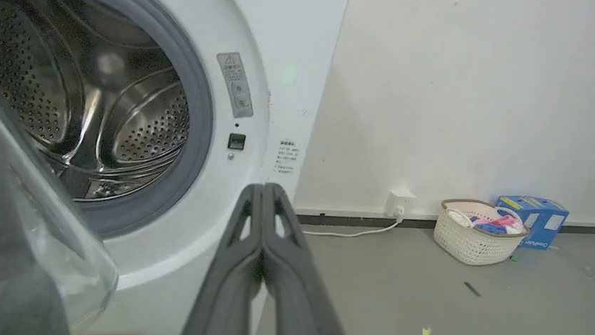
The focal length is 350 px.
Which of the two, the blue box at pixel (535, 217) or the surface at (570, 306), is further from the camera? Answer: the blue box at pixel (535, 217)
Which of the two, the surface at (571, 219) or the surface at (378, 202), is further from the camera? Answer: the surface at (571, 219)
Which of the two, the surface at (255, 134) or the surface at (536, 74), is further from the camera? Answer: the surface at (536, 74)
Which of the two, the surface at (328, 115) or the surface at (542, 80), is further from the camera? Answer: the surface at (542, 80)
